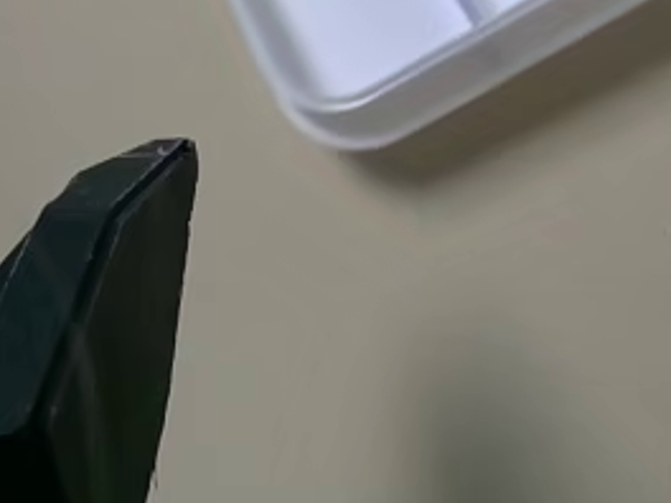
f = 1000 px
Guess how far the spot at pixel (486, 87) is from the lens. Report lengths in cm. Seen from the camera, the spot at pixel (486, 87) lies at a depth of 18.7cm.
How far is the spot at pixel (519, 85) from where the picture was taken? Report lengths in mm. The spot at pixel (519, 85) lies at roughly 189mm from the camera.
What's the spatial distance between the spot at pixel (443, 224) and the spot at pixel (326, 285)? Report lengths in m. The spot at pixel (326, 285) lies at a distance from the spot at pixel (443, 224) of about 0.024m.
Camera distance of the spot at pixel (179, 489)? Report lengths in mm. Looking through the camera, the spot at pixel (179, 489) is about 180mm away.
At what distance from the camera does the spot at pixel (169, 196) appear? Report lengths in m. The spot at pixel (169, 196) sits 0.112m from the camera.
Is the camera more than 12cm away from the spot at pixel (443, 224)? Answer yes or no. Yes
